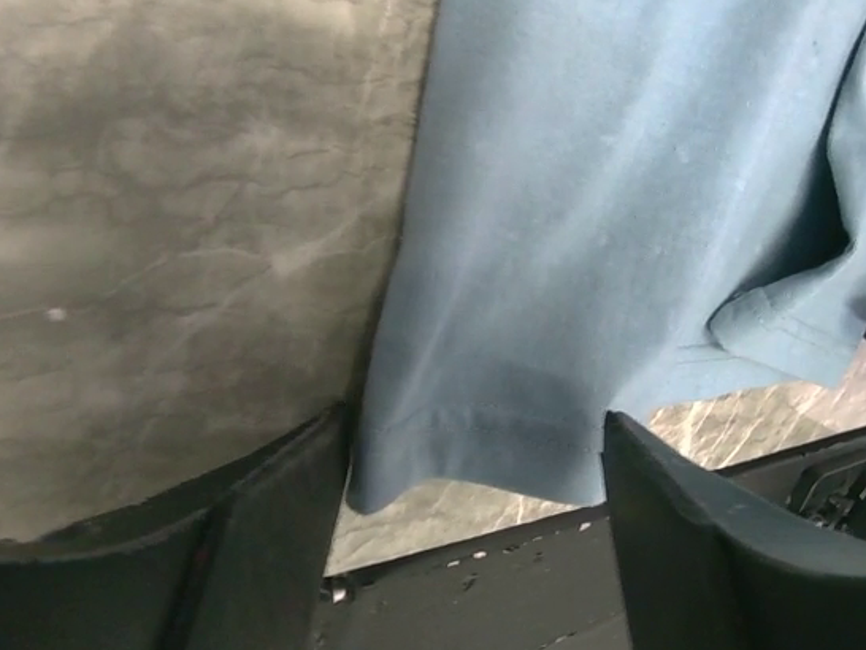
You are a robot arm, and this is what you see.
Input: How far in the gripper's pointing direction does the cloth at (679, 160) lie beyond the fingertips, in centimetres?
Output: 5.7 cm.
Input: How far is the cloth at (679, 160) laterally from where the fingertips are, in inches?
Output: Right 2.1 in.
